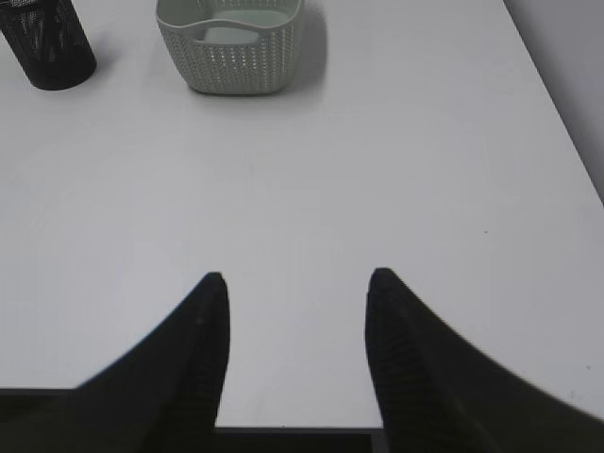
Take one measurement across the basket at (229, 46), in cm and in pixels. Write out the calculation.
Physical size ≈ 13.3 cm
Opposite edges: (167, 47), (298, 47)
Apparent size = 298 - 167 = 131 px
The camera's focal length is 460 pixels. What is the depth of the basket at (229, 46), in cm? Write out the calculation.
Distance from the camera = focal length * physical size / apparent size = 460 * 13.3 / 131 = 46.7 cm
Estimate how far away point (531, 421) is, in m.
0.061
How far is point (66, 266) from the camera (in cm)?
37.7
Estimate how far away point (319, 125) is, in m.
0.480
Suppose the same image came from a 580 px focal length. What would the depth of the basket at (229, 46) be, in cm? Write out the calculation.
Distance from the camera = focal length * physical size / apparent size = 580 * 13.3 / 131 = 58.9 cm
